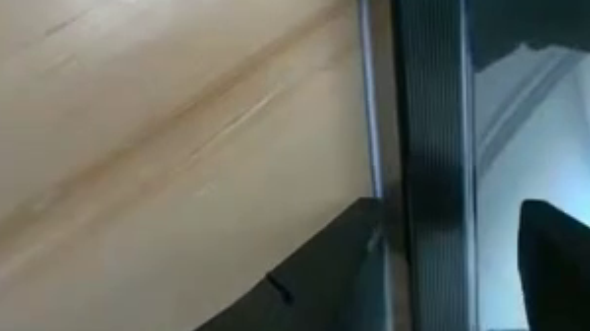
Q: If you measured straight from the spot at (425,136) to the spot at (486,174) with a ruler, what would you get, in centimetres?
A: 1.8 cm
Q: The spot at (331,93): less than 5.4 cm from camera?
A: no
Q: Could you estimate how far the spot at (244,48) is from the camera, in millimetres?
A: 86 mm
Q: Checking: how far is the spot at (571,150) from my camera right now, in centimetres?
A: 12.3 cm
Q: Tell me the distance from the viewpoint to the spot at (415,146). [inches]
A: 4.0 in
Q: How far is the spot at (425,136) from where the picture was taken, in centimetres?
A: 10.1 cm
